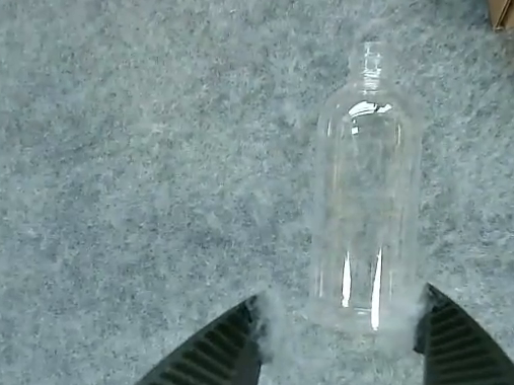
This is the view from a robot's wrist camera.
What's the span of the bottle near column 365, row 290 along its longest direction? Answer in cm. Estimated 12.7 cm.
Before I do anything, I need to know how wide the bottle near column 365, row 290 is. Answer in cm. About 4.5 cm, judging by the image.
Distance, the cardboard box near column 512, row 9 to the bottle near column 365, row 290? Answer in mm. The distance is about 124 mm.
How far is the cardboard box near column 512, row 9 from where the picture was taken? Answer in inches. It's 6.8 in away.
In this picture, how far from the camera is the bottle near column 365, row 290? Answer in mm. 202 mm, roughly.
